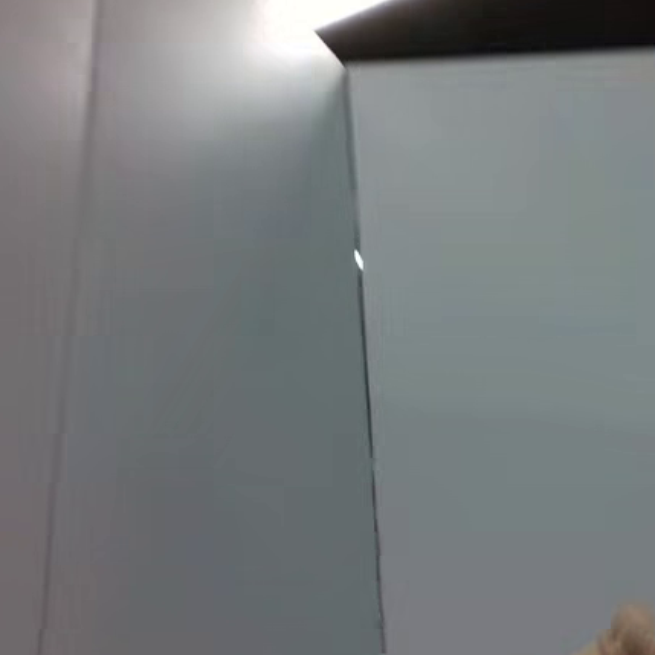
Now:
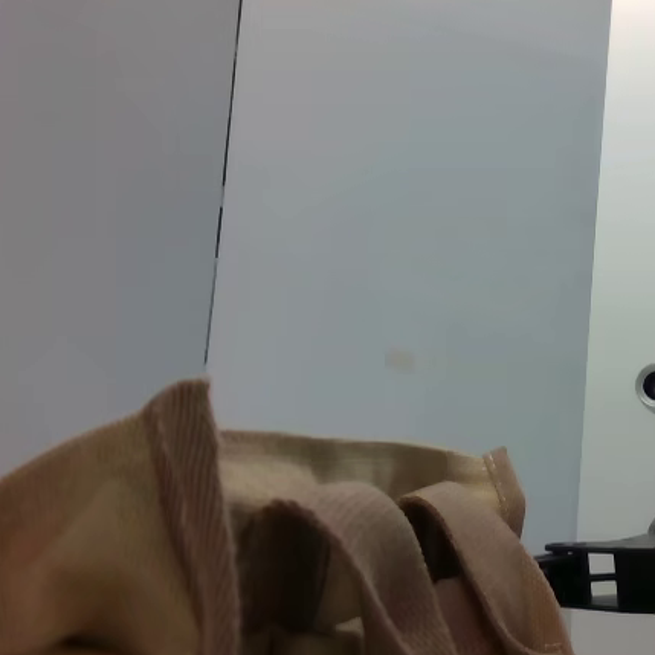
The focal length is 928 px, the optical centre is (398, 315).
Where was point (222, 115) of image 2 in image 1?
[366, 547]
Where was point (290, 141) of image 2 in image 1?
[443, 560]
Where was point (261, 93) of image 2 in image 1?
[404, 515]
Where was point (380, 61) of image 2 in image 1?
[521, 456]
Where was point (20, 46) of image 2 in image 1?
[175, 545]
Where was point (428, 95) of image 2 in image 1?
[579, 481]
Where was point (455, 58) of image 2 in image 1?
[598, 437]
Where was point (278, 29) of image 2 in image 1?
[410, 444]
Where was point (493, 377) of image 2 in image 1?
out of view
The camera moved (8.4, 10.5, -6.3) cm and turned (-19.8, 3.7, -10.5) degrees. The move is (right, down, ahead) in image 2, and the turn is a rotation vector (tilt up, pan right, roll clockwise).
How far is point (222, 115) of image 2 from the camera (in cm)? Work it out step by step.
Same point in image 1: (366, 547)
Lens distortion: small
Without the rotation = (366, 547) rotated by (19.8, -3.7, 10.5) degrees = (295, 208)
Shift in y = 208 - 115 = 93 px
Pixels from centre = 208 - 315 = -107 px
Depth = (focal length * move down - pixels from centre * move ahead) / shift = (928 * 10.5 - (-107) * (-6.3)) / 93 = (9744 - 674.1) / 93 = 9069.9 / 93 = 97.5 cm
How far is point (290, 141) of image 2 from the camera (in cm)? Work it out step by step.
Same point in image 1: (443, 560)
Lens distortion: small
Without the rotation = (443, 560) rotated by (19.8, -3.7, 10.5) degrees = (367, 234)
Shift in y = 234 - 141 = 93 px
Pixels from centre = 234 - 315 = -81 px
Depth = (focal length * move down - pixels from centre * move ahead) / shift = (928 * 10.5 - (-81) * (-6.3)) / 93 = (9744 - 510.3) / 93 = 9233.7 / 93 = 99.3 cm
